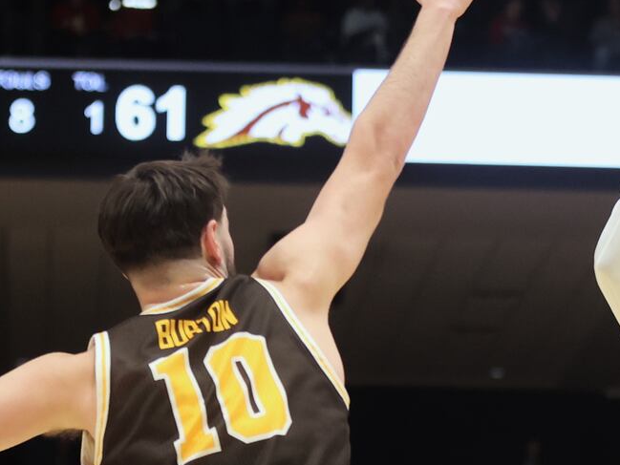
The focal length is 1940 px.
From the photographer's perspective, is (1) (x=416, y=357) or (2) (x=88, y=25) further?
(1) (x=416, y=357)

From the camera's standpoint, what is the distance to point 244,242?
718 inches

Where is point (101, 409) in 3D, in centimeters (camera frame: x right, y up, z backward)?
(-37, -32, -349)

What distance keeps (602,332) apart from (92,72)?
30.0 ft

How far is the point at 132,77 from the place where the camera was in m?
14.8

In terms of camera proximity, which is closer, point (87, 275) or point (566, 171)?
point (566, 171)

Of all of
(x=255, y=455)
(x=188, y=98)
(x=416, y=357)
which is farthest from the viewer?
(x=416, y=357)

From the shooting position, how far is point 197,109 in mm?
14701

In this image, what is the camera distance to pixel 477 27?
16604 millimetres

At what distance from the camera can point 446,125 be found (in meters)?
15.1

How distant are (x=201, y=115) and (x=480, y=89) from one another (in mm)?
2170

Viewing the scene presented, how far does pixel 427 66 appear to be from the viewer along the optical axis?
12.9 ft

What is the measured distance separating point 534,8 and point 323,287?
13620 millimetres

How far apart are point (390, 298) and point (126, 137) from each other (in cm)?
643

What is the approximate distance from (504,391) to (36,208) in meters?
10.4

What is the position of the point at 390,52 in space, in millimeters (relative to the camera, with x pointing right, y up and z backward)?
(647, 1452, -15648)

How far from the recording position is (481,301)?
20703 millimetres

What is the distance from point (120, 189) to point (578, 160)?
11656 millimetres

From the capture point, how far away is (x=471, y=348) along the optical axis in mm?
23368

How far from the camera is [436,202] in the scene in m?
16.6

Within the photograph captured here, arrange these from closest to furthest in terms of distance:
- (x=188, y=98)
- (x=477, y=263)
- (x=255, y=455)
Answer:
(x=255, y=455) < (x=188, y=98) < (x=477, y=263)

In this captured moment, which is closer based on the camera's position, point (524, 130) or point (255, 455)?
point (255, 455)

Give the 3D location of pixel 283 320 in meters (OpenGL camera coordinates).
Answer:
(-0.05, -0.16, -3.58)
